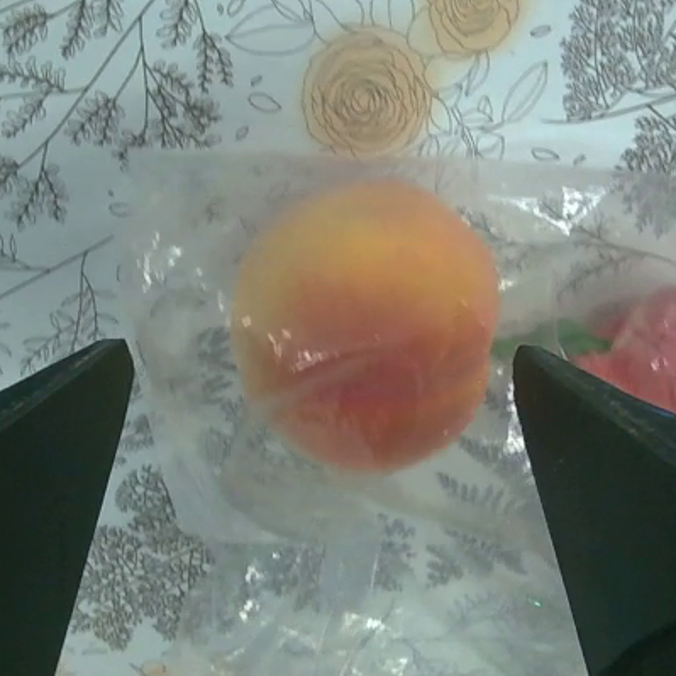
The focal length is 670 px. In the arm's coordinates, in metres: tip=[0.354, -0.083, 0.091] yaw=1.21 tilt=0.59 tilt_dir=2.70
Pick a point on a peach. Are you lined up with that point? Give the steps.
Peach: pixel (366, 299)
Going straight down, the gripper lands at: (317, 336)
Offset right in the image ≈ 0.012 m
Offset up in the image ≈ 0.010 m
Image right, in the arm's axes = (cos(yaw), sin(yaw)) = (cos(1.21), sin(1.21)) = (0.353, 0.936)
Image up, in the arm's axes = (-sin(yaw), cos(yaw)) = (-0.936, 0.353)
Move = offset right × image right + offset up × image up = 0.012 × (0.353, 0.936) + 0.010 × (-0.936, 0.353) = (-0.005, 0.015) m
New position = tip + move = (0.354, -0.083) + (-0.005, 0.015) = (0.349, -0.068) m
Distance to move = √((-0.005)² + 0.015²) = 0.016 m
Lined up (within 0.02 m)? 0.016 < 0.02, so yes
